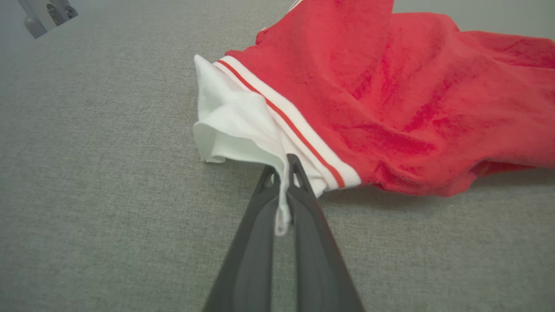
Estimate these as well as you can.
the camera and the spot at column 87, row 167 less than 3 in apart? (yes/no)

no

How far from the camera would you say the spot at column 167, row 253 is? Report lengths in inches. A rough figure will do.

5 in

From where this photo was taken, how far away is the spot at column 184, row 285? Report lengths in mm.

108 mm

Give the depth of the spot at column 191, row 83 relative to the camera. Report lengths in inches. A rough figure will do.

7 in

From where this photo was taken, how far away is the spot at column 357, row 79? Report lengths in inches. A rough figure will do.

6 in

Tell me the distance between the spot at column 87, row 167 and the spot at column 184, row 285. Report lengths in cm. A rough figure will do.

10 cm

